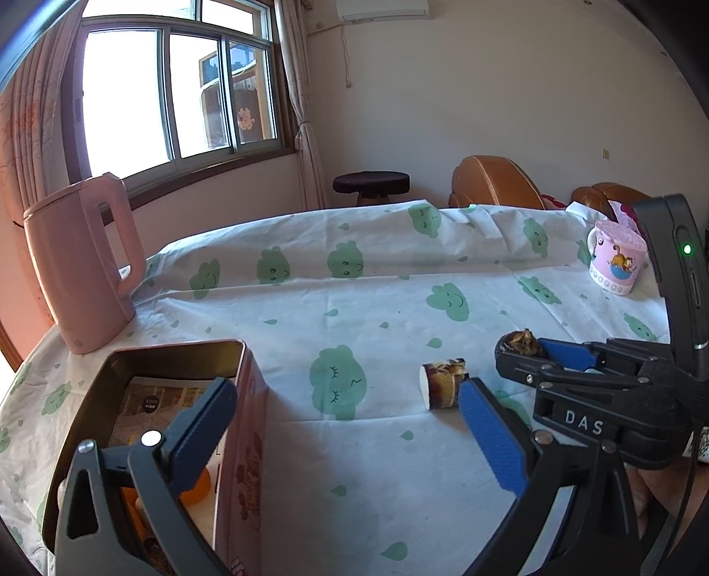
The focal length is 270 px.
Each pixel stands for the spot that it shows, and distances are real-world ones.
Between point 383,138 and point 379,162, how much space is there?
238 mm

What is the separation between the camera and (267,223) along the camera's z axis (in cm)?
35.2

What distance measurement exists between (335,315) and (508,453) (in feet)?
0.71

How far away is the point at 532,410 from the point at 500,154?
247.8 centimetres

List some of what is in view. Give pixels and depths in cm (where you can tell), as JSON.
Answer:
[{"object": "pink tin box", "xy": [242, 443], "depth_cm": 12.7}, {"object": "dark stool", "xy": [371, 183], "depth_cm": 178.7}, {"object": "pink kettle", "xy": [84, 266]}, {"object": "pink cartoon mug", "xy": [616, 262]}]

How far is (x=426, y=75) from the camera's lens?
1606 millimetres

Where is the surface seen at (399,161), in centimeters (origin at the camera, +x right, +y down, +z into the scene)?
(46.9, -124.5, 212.5)

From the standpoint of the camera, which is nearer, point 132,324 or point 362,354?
point 362,354

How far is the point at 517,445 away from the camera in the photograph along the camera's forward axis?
0.198ft

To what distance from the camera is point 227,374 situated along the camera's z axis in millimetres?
202

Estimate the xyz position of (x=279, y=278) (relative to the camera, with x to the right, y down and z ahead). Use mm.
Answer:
(-83, -31, 328)

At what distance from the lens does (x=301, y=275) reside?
1.076ft

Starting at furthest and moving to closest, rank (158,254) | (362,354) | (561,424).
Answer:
(158,254), (362,354), (561,424)

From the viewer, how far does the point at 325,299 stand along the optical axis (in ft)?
0.96

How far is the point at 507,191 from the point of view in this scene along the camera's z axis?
100.9 cm

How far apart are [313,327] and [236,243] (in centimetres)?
17.7

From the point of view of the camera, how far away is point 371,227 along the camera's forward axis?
33.7cm

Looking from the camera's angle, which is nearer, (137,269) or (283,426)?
(283,426)
